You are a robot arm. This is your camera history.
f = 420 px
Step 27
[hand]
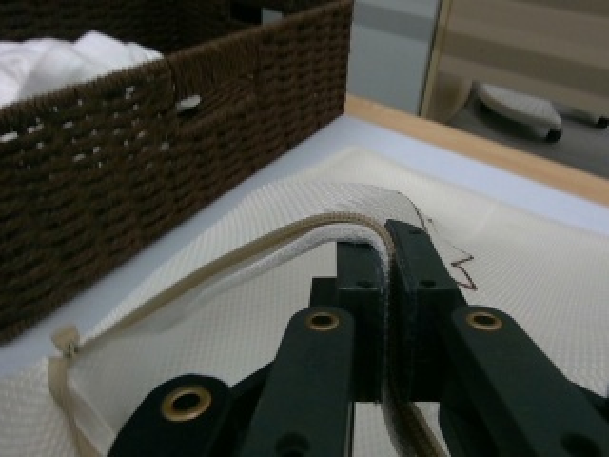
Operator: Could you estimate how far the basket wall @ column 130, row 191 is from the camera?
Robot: From the lens, the basket wall @ column 130, row 191 is about 27.2 centimeters away.
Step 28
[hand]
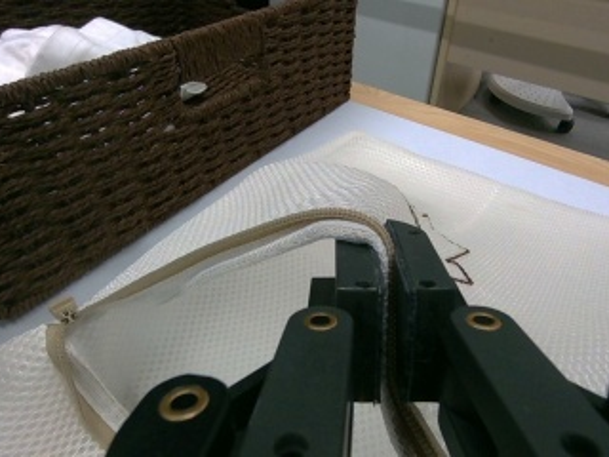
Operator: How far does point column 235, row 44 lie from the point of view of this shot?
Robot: Along the camera's viewing axis, point column 235, row 44 is 29.7 centimeters out.
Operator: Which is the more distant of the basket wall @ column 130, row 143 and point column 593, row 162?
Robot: In terms of distance to the camera, between the basket wall @ column 130, row 143 and point column 593, row 162 the larger belongs to point column 593, row 162.
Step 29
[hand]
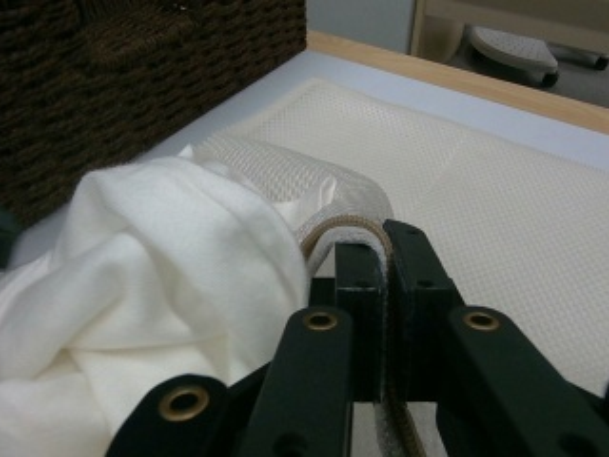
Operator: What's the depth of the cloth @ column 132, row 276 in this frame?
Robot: In camera coordinates, the cloth @ column 132, row 276 has a depth of 11.3 centimeters.
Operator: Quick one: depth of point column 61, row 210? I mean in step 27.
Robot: From where the picture was taken, point column 61, row 210 is about 24.0 centimeters away.
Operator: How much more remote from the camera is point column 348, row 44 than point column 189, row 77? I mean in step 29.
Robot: The depth gap between point column 189, row 77 and the farther point column 348, row 44 is 13.2 centimeters.
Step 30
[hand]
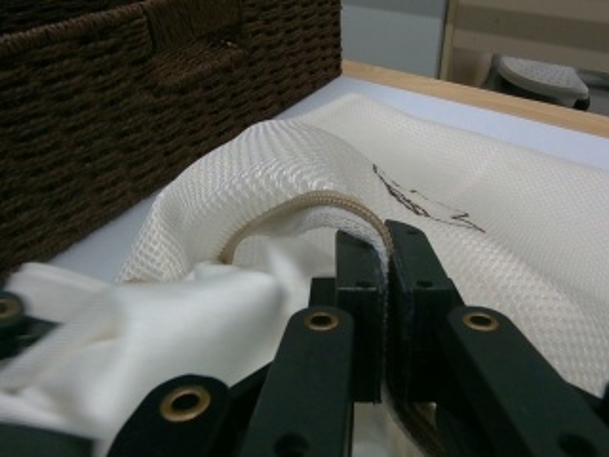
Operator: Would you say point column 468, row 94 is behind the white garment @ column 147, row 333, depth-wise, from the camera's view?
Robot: yes
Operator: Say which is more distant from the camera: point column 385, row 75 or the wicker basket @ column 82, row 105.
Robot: Comparing point column 385, row 75 with the wicker basket @ column 82, row 105, the object at greater depth is point column 385, row 75.
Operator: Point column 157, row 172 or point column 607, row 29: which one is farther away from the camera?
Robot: Of point column 157, row 172 and point column 607, row 29, the one sitting further away is point column 607, row 29.
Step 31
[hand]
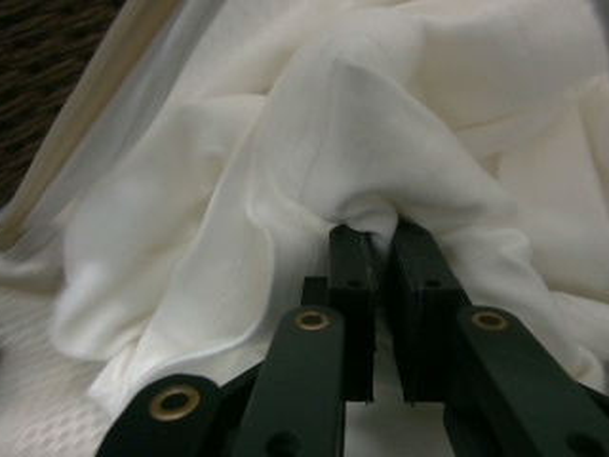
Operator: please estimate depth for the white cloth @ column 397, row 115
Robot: The white cloth @ column 397, row 115 sits 9.5 centimeters from the camera.
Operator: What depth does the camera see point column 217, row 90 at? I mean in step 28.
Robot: The distance between the lens and point column 217, row 90 is 32.4 centimeters.
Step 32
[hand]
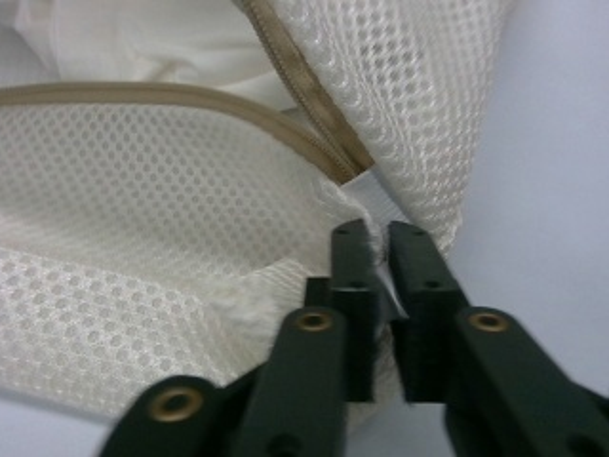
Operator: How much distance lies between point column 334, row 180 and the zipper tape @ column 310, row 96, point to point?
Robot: Straight-line distance, point column 334, row 180 to the zipper tape @ column 310, row 96: 2.3 centimeters.
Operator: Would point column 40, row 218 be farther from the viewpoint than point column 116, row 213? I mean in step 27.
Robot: no
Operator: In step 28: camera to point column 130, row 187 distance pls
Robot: The scene depth at point column 130, row 187 is 27.6 centimeters.
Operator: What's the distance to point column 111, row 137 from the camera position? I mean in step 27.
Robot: Measured from the camera, point column 111, row 137 is 24.7 centimeters away.
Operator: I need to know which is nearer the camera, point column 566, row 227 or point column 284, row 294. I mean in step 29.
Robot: Looking at point column 566, row 227 and point column 284, row 294, what sits nearer the lens is point column 284, row 294.
